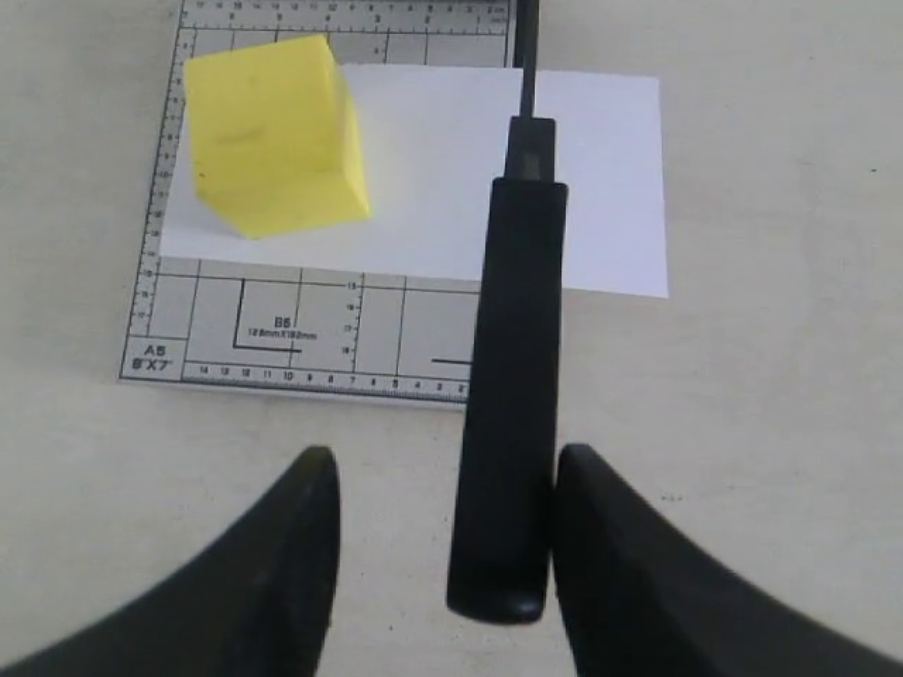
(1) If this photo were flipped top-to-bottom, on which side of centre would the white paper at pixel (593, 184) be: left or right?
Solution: Right.
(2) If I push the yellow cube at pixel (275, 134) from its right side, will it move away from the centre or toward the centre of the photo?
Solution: Away from the centre.
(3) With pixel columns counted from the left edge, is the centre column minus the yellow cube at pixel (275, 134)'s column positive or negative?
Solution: Positive.
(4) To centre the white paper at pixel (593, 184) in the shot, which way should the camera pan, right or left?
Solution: Right.
